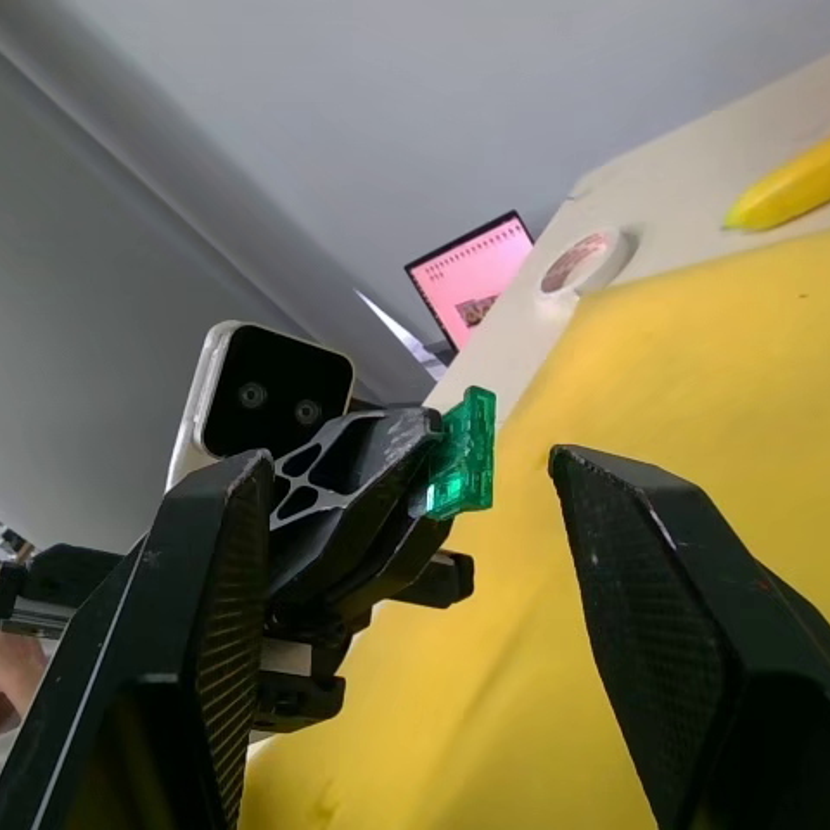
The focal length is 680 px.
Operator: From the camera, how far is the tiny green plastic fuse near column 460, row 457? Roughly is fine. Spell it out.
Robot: Ninety-eight millimetres.
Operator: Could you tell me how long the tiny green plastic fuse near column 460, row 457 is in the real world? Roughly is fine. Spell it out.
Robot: Seventeen millimetres.
